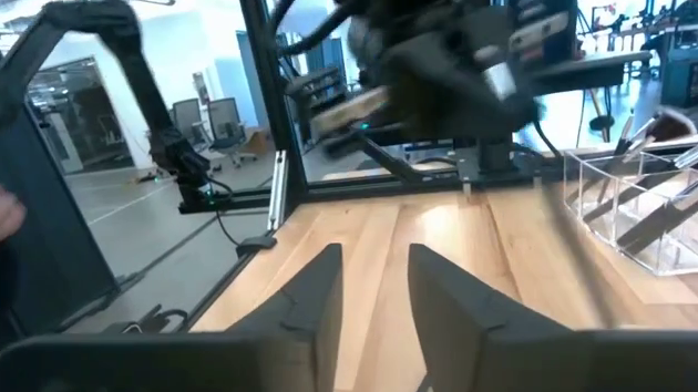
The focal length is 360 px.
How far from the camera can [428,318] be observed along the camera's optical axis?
0.288ft

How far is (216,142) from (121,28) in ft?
12.969

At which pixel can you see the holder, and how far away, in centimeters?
(628, 207), 36.4 centimeters

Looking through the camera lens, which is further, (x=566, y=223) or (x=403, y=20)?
(x=566, y=223)

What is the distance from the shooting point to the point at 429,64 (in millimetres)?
191

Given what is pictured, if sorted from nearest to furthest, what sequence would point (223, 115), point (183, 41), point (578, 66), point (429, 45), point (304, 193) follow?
point (429, 45) → point (304, 193) → point (578, 66) → point (223, 115) → point (183, 41)

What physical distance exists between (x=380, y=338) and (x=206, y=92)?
17.199 feet

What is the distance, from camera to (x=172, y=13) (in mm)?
4596

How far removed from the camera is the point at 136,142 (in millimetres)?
4921

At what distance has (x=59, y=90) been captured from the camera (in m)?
4.489

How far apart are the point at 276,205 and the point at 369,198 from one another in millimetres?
165

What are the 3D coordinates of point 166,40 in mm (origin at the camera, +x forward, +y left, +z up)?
(4648, 2378, 2032)

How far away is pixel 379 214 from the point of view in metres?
0.575

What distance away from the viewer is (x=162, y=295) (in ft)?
6.847

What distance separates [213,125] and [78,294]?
2710 mm

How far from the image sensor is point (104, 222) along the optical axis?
367.8 centimetres

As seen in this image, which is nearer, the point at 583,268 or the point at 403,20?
the point at 403,20

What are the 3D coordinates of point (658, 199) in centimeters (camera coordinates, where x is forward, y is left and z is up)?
(34.2, -29.3, -0.4)
